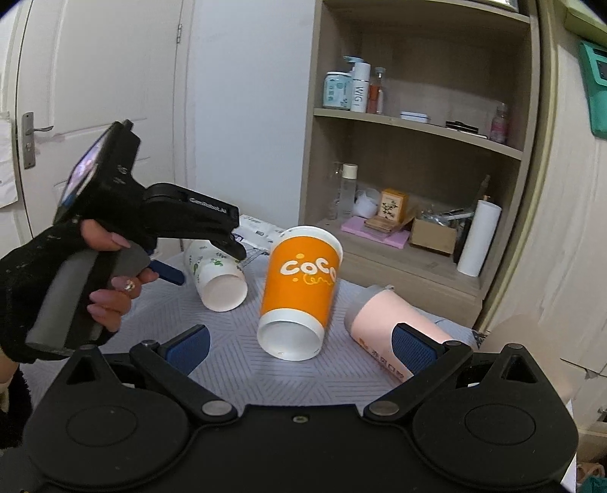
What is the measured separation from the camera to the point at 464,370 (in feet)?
0.25

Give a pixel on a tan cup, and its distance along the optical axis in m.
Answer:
[531, 341], 0.191 m

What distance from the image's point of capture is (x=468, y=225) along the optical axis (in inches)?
23.35

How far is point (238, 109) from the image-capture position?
1058mm

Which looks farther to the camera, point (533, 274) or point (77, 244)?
point (533, 274)

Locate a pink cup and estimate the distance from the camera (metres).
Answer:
[383,322], 0.242 metres

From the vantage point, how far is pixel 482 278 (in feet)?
1.81

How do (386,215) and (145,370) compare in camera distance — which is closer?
(145,370)

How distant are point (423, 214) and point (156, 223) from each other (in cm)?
71.0

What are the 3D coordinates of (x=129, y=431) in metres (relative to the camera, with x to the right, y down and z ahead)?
(-0.035, 0.035, 0.042)

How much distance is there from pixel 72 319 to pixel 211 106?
126.6 cm

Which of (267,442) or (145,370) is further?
(145,370)

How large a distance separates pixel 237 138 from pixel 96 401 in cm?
124.3

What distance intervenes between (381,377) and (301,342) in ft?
0.28

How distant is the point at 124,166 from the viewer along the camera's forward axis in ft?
0.48

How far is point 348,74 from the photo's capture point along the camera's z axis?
52.6 centimetres

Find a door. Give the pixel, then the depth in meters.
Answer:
(95, 94), 0.719 meters

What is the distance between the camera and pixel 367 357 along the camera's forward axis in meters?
0.27

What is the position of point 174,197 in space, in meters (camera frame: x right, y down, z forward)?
(-0.087, -0.045, 0.179)

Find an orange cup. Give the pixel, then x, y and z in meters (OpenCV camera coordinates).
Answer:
[299,292], at (0.000, 0.027, 0.255)

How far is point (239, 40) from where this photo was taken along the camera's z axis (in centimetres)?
90.3
